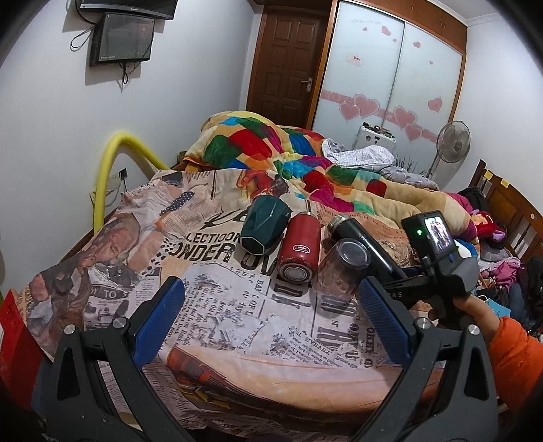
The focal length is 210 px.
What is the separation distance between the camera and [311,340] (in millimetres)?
235

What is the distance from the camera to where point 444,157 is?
4.331ft

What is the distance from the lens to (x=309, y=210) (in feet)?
1.957

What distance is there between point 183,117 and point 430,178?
2.361 m

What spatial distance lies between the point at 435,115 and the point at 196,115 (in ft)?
8.016

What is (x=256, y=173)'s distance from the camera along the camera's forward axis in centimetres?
60.9

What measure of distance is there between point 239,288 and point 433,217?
11.04 inches

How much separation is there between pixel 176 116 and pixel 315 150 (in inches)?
44.91

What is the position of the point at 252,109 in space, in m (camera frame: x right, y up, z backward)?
(-0.275, 1.513, -2.593)

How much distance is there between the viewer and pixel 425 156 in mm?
1764

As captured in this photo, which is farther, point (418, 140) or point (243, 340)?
point (418, 140)

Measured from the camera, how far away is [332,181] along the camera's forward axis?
80.4 cm

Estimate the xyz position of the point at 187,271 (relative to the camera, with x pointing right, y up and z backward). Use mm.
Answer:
(-145, -89, -328)

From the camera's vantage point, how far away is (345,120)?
6.135ft

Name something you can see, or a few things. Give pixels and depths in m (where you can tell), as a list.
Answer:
- dark green cup [264,226]: 0.321 m
- red flask [300,246]: 0.290 m
- wooden headboard [509,210]
- fan [453,142]
- clear glass [341,268]
- colourful patchwork quilt [271,149]: 0.795 m

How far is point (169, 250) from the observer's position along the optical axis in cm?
38.3

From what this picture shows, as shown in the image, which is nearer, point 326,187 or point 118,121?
point 326,187
